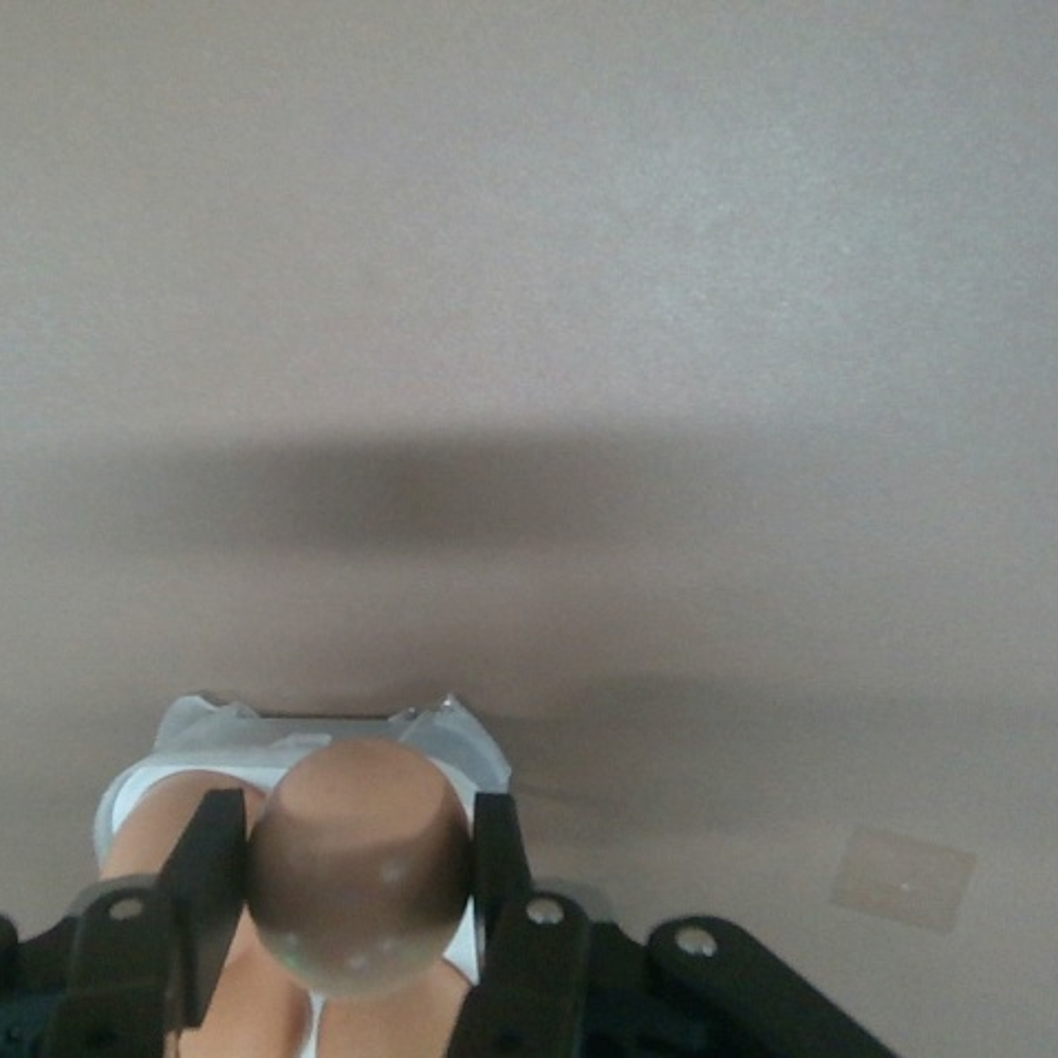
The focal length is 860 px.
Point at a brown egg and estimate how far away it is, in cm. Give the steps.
Pixel: (358, 847)
Endpoints: (359, 741), (359, 997)
Apparent span = 997 − 741 = 256 px
True span ≈ 4.2 cm
Depth = focal length × true span / apparent span = 860 × 4.2 / 256 = 14.1 cm
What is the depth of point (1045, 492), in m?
0.191
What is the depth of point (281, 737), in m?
0.216
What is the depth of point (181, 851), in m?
0.134
